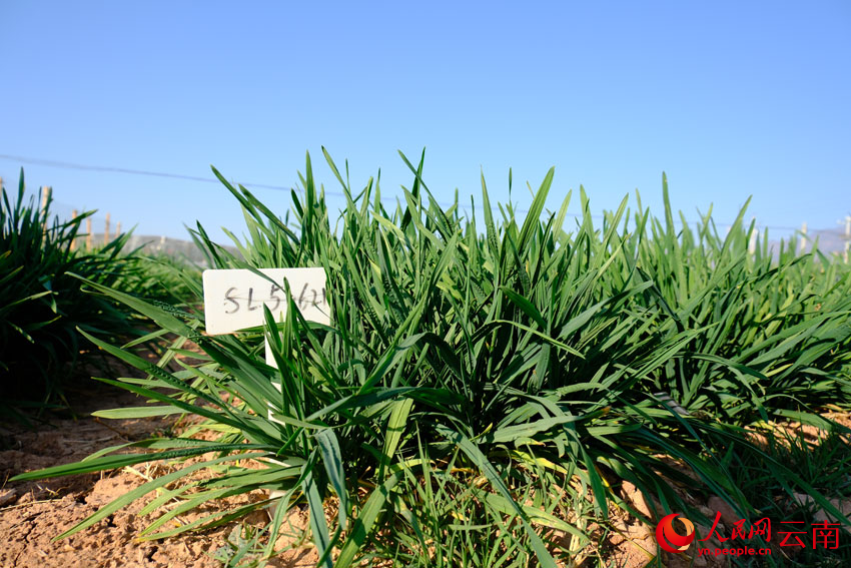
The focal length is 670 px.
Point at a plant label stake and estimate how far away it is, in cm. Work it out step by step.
Position in the image: (259, 291)
Edges: (204, 303), (326, 293)
Size in the image = √((326 - 204)² + (303 - 293)²) = 122 px
True size ≈ 10.0 cm
Distance = focal length · true size / size in the image = 670 · 10.0 / 122 = 54.9 cm
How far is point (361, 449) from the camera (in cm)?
53.3
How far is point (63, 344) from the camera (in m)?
0.672
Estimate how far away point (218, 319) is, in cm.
54.4
